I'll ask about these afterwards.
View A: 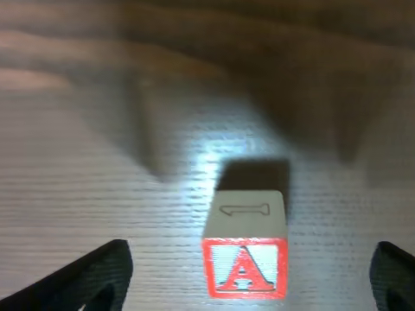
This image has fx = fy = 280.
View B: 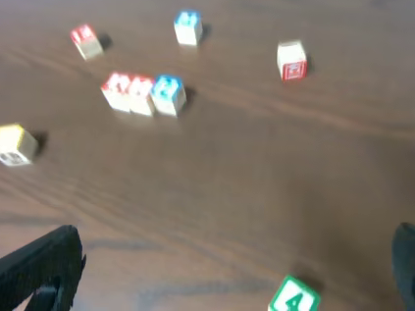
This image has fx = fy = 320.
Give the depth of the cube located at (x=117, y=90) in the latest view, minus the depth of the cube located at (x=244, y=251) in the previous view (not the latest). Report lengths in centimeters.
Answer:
28.4
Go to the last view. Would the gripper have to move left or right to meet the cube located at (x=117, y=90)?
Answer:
left
